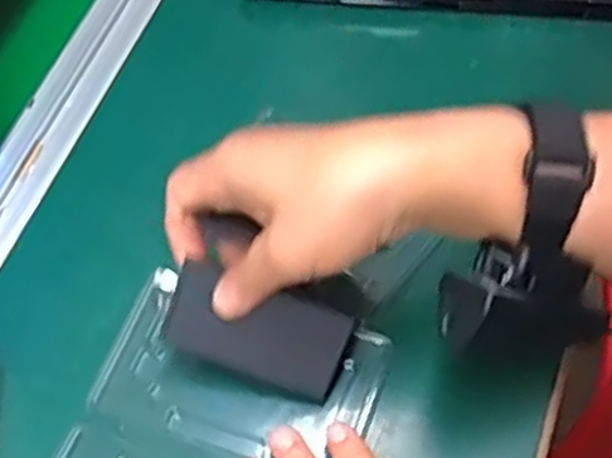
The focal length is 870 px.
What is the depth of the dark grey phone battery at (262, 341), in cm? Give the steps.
Opposite edges: (172, 297), (349, 348)
Physical span: about 8.7 cm
Span in pixels = sqrt((349 - 172)^2 + (348 - 297)^2) = 184 px
Distance = focal length * physical span / span in pixels = 870 * 8.7 / 184 = 41.1 cm
